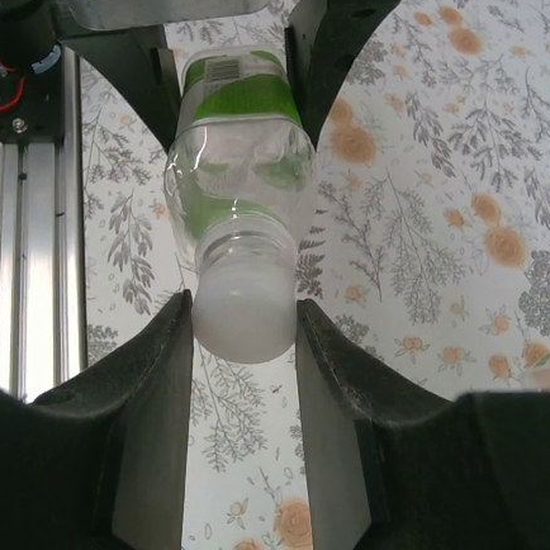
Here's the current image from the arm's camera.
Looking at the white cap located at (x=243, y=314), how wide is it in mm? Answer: 28 mm
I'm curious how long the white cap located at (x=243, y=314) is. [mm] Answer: 45 mm
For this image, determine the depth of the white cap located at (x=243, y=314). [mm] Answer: 137 mm
